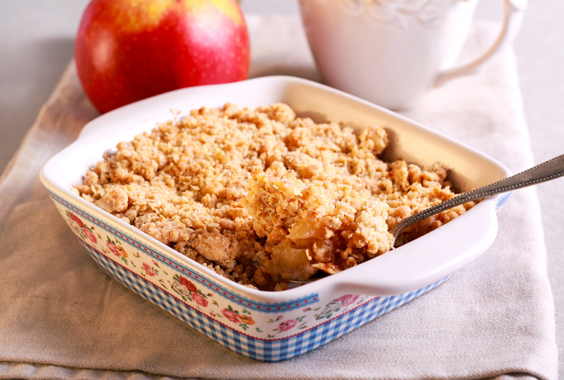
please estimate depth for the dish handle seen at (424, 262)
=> Around 33.3 centimetres
